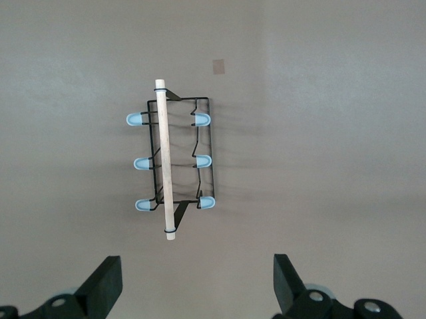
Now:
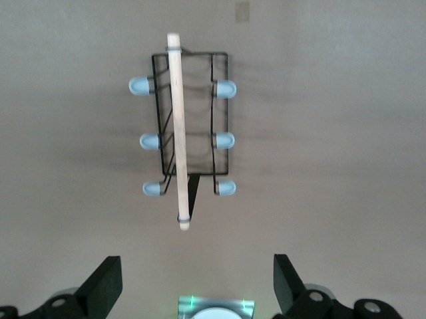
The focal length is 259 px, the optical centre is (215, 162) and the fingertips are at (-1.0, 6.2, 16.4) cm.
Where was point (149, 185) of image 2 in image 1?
[141, 202]
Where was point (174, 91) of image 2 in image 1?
[161, 120]
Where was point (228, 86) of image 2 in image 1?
[204, 117]
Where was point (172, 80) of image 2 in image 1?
[159, 112]
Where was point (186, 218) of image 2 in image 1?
[172, 229]
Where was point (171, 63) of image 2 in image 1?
[158, 99]
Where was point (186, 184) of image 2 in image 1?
[171, 198]
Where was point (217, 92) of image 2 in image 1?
[196, 122]
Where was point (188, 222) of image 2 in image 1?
[173, 232]
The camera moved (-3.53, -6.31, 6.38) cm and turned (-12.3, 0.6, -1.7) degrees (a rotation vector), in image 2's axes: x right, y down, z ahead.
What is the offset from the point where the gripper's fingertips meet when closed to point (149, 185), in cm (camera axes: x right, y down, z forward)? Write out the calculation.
In image 1: (141, 202)
Lens distortion: small
Corrected for the turn = (141, 202) rotated by (12.3, -0.6, 1.7) degrees = (138, 144)
Shift in y = 144 - 185 = -41 px
Pixels from centre = 144 - 162 = -18 px
Depth = (focal length * move down - pixels from centre * move ahead) / shift = (259 * (-6.31) - (-18) * 6.38) / (-41) = (-1634.29 - (-114.84)) / (-41) = -1519.45 / (-41) = 37.1 cm
Right of the camera = (x - centre x) * depth / focal length = (149 - 215) * 37.1 / 259 = -9.5 cm
Down from the camera = (y - centre y) * depth / focal length = (185 - 162) * 37.1 / 259 = 3.3 cm
From the fingertips = (right, down, depth) - fingertips = (-9.5, 3.3, 37.1) - (-1.0, 6.2, 16.4) = (-8.5, -2.9, 20.7) cm
Would closing now pinch that exact spot? no
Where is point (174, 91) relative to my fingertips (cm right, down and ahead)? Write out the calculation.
In image 1: (161, 120)
Lens distortion: small
Corrected for the turn = (161, 120) rotated by (12.3, -0.6, 1.7) degrees = (157, 58)
Shift in y = 58 - 91 = -33 px
Pixels from centre = 58 - 162 = -104 px
Depth = (focal length * move down - pixels from centre * move ahead) / shift = (259 * (-6.31) - (-104) * 6.38) / (-33) = (-1634.29 - (-663.52)) / (-33) = -970.77 / (-33) = 29.4 cm
Right of the camera = (x - centre x) * depth / focal length = (174 - 215) * 29.4 / 259 = -4.7 cm
Down from the camera = (y - centre y) * depth / focal length = (91 - 162) * 29.4 / 259 = -8.1 cm
From the fingertips = (right, down, depth) - fingertips = (-4.7, -8.1, 29.4) - (-1.0, 6.2, 16.4) = (-3.7, -14.3, 13.0) cm
Would closing now pinch that exact spot? no
